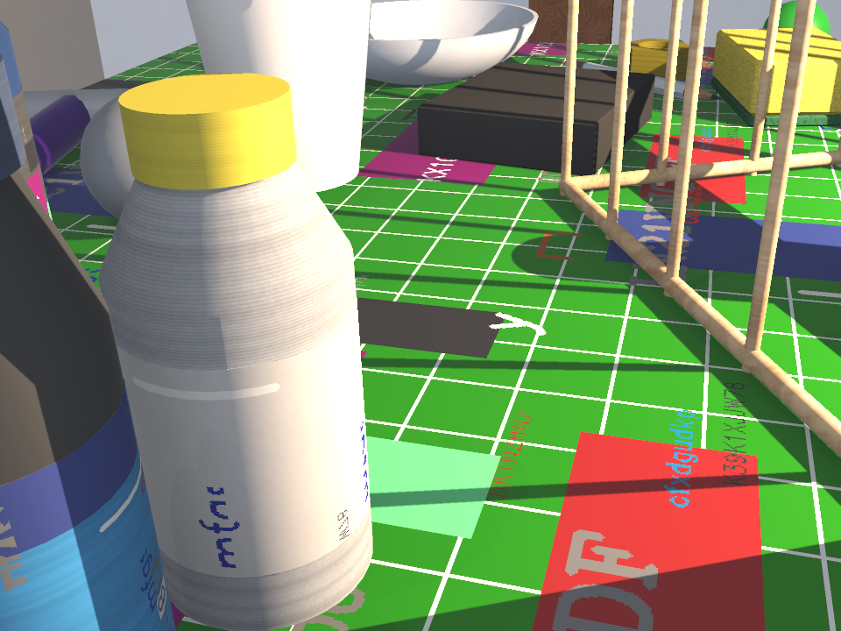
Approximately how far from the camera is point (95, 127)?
0.367 m

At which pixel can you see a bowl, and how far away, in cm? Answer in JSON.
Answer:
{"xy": [442, 53], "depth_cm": 56.3}

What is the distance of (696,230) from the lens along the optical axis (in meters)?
0.376

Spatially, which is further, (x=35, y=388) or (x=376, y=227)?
(x=376, y=227)

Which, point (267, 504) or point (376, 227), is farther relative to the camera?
point (376, 227)

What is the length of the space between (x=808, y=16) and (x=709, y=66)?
0.431 meters

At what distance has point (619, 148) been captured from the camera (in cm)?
35.3

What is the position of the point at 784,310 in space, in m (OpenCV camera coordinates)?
(0.123, -0.002, 0.312)

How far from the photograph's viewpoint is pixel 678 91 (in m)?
0.555

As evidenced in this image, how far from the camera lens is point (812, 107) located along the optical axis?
49.6cm

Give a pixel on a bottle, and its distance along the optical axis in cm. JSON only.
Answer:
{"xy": [239, 355], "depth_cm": 16.2}

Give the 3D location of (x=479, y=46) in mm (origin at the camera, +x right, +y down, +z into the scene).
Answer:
(36, -166, 568)

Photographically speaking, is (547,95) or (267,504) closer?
(267,504)

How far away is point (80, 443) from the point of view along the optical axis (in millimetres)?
126

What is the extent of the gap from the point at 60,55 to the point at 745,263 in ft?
6.392

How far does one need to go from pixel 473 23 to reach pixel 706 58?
17.0 cm

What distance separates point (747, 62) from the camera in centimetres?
50.4

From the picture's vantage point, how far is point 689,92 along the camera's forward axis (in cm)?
29.1
